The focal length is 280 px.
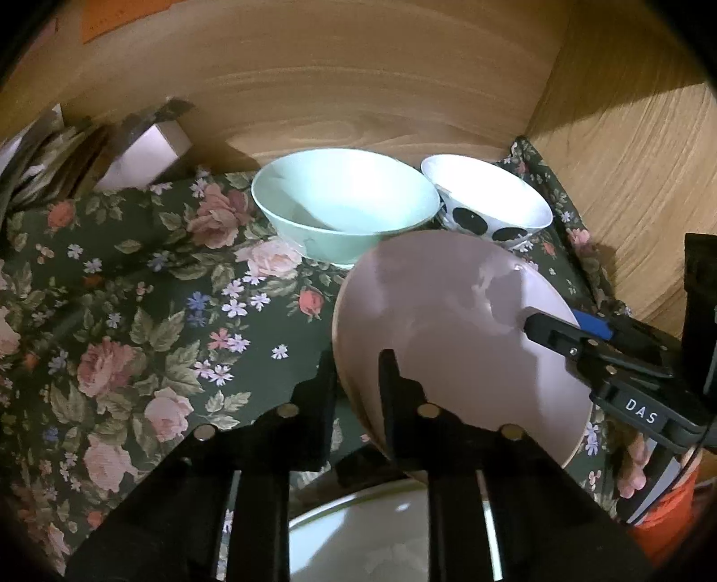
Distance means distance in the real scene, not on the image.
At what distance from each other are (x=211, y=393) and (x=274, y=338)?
0.05 meters

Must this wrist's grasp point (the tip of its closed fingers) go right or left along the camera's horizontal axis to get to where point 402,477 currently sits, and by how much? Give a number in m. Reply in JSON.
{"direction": "right", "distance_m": 0.025}

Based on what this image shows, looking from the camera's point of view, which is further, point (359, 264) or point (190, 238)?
point (190, 238)

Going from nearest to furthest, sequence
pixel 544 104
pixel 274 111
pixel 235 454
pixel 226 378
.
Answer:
pixel 235 454
pixel 226 378
pixel 274 111
pixel 544 104

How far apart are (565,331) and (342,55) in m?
0.27

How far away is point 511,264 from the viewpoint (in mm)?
162

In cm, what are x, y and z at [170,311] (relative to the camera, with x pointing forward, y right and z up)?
(16.0, -13.2, -1.6)

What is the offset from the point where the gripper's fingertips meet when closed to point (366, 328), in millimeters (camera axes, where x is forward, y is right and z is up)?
(6, 4, 15)

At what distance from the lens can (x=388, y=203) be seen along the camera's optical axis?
244 mm

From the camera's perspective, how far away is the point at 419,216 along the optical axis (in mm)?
202

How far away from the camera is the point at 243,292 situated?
0.18 meters

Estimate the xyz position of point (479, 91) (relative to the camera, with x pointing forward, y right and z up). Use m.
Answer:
(0.241, 0.144, 0.235)

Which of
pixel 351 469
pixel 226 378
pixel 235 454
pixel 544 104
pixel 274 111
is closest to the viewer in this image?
pixel 235 454

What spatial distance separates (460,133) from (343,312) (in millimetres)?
302

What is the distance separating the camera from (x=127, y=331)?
0.476 feet

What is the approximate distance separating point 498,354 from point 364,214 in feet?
0.55

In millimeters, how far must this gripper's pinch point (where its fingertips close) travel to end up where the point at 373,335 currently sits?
17

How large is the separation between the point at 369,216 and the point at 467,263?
0.11m

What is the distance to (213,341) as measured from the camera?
15.6 cm

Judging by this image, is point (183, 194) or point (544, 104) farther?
point (544, 104)

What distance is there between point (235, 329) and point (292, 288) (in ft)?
0.16

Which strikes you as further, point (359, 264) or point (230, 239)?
point (230, 239)

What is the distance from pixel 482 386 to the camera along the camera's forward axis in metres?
0.14

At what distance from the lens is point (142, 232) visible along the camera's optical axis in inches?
5.47

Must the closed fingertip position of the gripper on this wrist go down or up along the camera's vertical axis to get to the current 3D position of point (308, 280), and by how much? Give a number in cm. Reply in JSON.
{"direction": "up", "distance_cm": 4.0}

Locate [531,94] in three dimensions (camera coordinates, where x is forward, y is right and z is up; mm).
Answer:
(249, 237, 266)

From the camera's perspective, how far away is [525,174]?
327 millimetres
